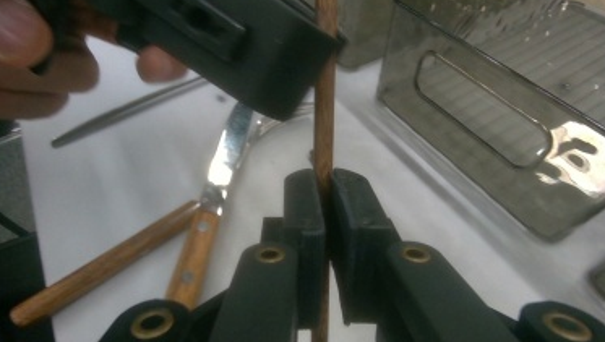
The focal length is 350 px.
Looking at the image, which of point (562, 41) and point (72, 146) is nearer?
point (72, 146)

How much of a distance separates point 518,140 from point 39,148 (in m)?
0.295

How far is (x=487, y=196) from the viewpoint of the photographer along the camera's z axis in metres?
0.216

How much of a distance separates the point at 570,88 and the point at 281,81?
0.291 meters

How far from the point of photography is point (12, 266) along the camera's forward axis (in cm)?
32.0

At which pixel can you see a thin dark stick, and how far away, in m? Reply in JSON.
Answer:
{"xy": [125, 114], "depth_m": 0.255}

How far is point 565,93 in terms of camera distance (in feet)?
0.890

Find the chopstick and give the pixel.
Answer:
[323, 76]

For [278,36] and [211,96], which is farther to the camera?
[211,96]

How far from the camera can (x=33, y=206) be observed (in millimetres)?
208

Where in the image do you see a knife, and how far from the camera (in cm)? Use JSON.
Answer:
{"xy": [219, 190], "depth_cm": 20.0}

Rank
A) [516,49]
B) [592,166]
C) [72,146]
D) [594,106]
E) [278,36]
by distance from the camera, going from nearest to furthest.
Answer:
[278,36] < [592,166] < [72,146] < [594,106] < [516,49]

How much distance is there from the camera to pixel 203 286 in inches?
7.09

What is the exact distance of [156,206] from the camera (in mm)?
209

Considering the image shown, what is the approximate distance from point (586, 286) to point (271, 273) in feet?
0.652

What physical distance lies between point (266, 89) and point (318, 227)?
0.105 feet

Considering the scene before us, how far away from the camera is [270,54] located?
0.242ft

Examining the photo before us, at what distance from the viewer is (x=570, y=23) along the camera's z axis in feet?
1.083

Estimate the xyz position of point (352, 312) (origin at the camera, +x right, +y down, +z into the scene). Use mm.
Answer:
(11, 31, 78)

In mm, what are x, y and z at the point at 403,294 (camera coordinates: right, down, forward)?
(18, 22, 62)
